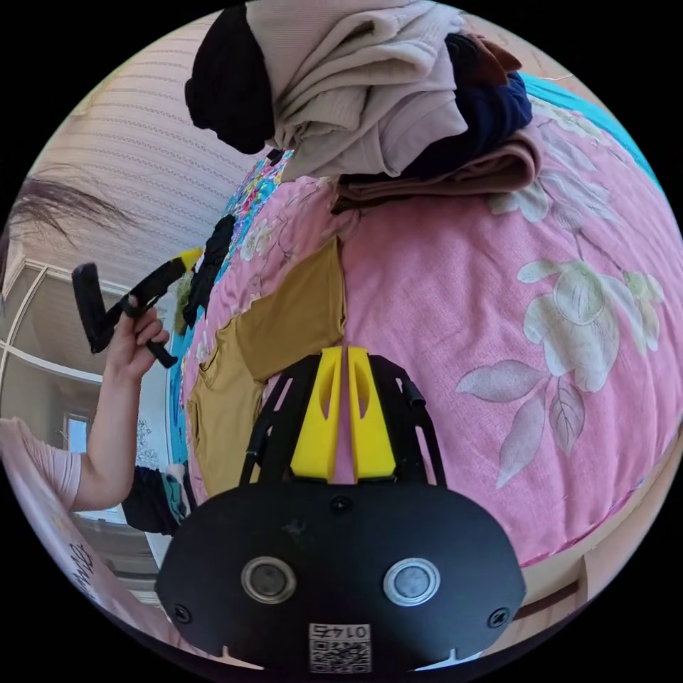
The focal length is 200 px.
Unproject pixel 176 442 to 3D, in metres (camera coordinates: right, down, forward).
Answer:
(-1.137, 0.651, 1.004)

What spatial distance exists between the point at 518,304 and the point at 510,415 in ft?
0.285

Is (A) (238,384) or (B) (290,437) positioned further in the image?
(A) (238,384)

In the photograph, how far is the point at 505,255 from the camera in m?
0.128

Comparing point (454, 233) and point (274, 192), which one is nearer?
point (454, 233)

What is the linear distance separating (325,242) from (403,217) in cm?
12.9

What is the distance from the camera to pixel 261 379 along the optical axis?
0.327 metres

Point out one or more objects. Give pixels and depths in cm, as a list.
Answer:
- yellow short sleeve (284, 328): 30.9 cm

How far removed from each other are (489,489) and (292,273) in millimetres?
377

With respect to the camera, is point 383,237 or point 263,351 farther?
point 263,351

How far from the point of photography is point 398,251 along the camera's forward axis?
0.201 m

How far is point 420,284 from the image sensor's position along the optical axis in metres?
0.178

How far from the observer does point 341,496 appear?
0.046 m

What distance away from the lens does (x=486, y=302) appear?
0.139m

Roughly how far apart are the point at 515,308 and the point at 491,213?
0.103 m

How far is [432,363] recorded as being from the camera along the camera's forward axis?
0.521 ft

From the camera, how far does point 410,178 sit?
0.180 meters

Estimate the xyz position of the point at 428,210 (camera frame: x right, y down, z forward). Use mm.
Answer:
(100, -157, 184)
